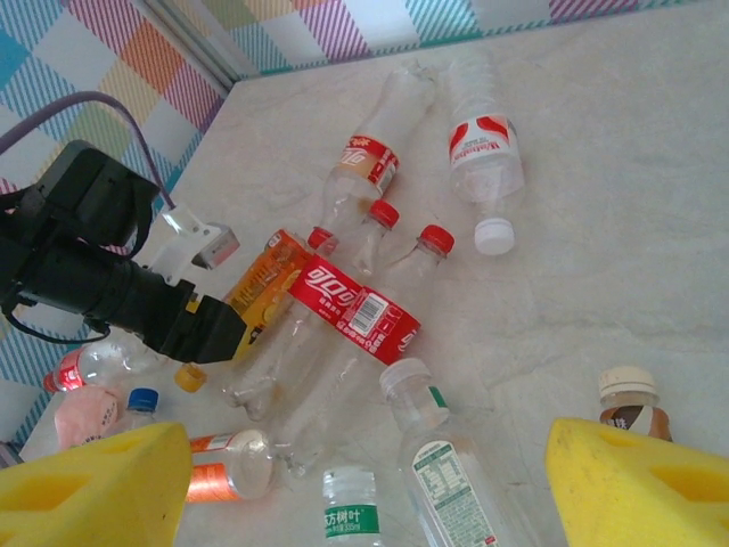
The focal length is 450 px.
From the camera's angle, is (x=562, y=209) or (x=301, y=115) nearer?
(x=562, y=209)

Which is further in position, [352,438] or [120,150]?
[120,150]

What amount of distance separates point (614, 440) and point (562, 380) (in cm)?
27.8

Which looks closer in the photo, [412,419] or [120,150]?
[412,419]

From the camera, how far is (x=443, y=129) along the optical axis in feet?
1.670

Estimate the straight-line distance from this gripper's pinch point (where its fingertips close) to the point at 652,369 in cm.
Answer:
29.4

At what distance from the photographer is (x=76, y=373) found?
560 mm

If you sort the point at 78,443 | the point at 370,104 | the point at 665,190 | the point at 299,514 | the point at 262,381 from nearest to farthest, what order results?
the point at 665,190 < the point at 299,514 < the point at 262,381 < the point at 78,443 < the point at 370,104

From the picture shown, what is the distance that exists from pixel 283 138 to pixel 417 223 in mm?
305

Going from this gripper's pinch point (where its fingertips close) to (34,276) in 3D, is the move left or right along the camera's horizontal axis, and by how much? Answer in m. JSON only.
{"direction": "left", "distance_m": 0.231}

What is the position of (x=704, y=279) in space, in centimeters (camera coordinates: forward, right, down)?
(31.5, 24.5, 0.3)

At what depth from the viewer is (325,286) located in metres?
0.418

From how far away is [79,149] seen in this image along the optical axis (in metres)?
0.322

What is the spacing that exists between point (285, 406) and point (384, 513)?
0.137 m

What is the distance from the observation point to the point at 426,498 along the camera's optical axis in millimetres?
287

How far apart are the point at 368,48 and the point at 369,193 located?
32.3 centimetres

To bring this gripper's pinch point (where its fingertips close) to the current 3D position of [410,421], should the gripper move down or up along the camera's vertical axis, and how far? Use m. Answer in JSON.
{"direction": "down", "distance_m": 0.073}

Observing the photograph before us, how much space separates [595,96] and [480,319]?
24.9 cm

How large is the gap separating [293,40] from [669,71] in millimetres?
537

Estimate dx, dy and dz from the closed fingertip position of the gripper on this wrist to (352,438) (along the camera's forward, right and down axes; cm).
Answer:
(30.1, -0.7, 10.9)

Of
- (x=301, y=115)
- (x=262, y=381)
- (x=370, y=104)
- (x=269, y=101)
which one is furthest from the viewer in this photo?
(x=269, y=101)

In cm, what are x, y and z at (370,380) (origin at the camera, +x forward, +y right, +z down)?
(41.2, 1.1, 9.6)

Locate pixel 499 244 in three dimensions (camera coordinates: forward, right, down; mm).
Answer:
(369, 116, -25)

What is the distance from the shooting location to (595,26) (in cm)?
46.8

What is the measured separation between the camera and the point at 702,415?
0.281m

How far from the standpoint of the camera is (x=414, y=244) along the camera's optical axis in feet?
1.486

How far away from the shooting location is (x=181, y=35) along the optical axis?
0.788 m
